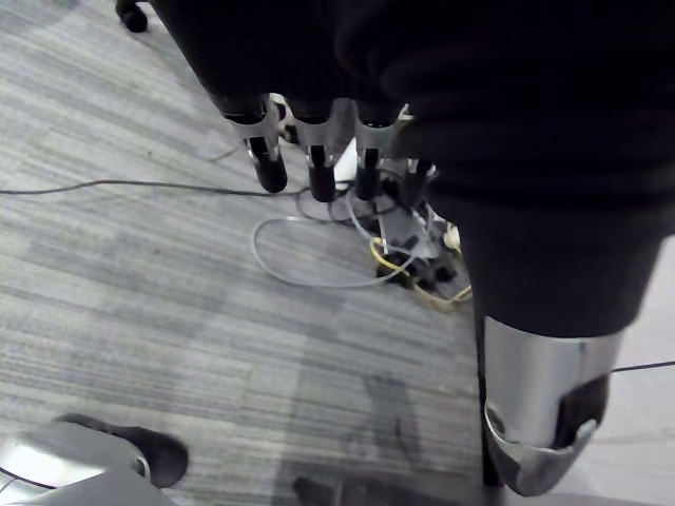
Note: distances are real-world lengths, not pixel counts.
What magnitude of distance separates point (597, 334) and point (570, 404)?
0.02 m

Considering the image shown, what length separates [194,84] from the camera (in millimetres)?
802

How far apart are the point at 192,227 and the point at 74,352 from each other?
0.938 feet

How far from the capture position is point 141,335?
0.54 m

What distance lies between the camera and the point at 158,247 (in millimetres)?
608

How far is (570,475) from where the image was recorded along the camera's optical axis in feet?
2.28

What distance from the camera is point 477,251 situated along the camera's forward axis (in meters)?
0.08

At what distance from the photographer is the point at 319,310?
69.5 centimetres

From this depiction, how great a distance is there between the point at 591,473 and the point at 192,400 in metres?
0.80

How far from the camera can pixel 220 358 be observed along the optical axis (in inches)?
22.60

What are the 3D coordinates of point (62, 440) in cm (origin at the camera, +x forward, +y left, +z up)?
(29.7, 26.8, -16.7)

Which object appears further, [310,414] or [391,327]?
[391,327]

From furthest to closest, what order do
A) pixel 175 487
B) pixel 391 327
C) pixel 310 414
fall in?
pixel 391 327
pixel 310 414
pixel 175 487

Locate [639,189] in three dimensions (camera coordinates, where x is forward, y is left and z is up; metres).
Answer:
(0.056, -0.051, 0.013)

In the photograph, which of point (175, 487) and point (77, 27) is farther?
point (77, 27)

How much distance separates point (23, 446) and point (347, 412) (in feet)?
1.62

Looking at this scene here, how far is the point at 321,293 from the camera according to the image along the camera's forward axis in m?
0.71

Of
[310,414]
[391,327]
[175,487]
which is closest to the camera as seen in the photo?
[175,487]

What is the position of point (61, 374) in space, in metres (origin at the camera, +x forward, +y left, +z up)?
(0.473, 0.426, -0.167)

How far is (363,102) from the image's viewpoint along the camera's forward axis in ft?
0.36

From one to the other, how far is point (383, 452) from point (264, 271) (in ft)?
1.44

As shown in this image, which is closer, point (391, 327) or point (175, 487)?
point (175, 487)

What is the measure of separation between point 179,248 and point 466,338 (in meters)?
0.73
